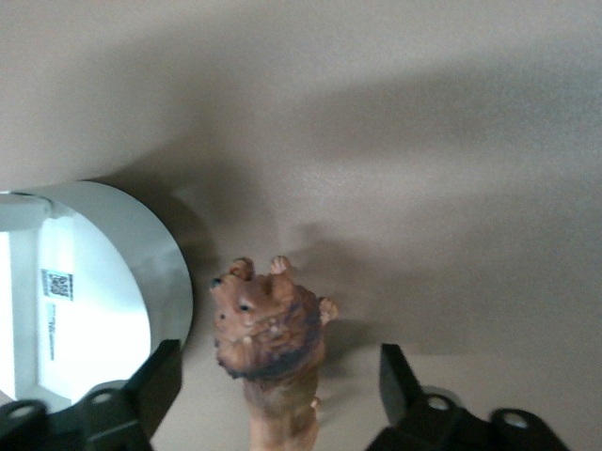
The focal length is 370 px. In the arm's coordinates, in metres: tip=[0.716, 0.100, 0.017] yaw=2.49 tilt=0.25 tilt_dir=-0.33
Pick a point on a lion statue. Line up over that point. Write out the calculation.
Lion statue: pixel (270, 319)
Going straight down, the gripper lands at: (281, 367)
Offset right in the picture ≈ 0.014 m, after correcting for the viewing angle (in raw pixels, the point is left of the landing spot)
Offset up in the picture ≈ 0.046 m
Picture right, in the arm's axes = (cos(yaw), sin(yaw)) = (cos(2.49), sin(2.49)) = (-0.795, 0.606)
Picture up, in the arm's axes = (-sin(yaw), cos(yaw)) = (-0.606, -0.795)
Move = offset right * picture right + offset up * picture up = 0.014 * (-0.795, 0.606) + 0.046 * (-0.606, -0.795) = (-0.039, -0.028) m
New position = tip + move = (0.716, 0.100) + (-0.039, -0.028) = (0.677, 0.072) m
Distance to move = sqrt((-0.039)^2 + (-0.028)^2) = 0.048 m
Lined up already (within 0.02 m)? 0.048 >= 0.02, so no
